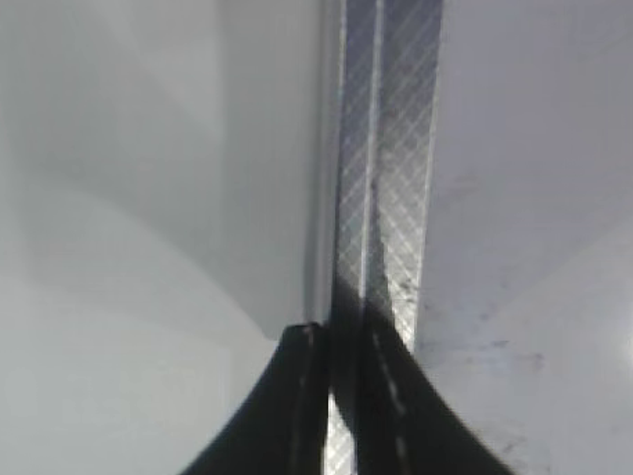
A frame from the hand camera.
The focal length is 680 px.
### The surface at <360, 114> and the surface at <470, 418>: which is further from the camera?
The surface at <470, 418>.

### Please determine how far apart the surface at <617, 172> and the surface at <470, 418> are. Answer in meters.
0.062 metres.

### Please report the distance between the lens and the surface at <617, 172>. Answer in meters.
0.133 metres.

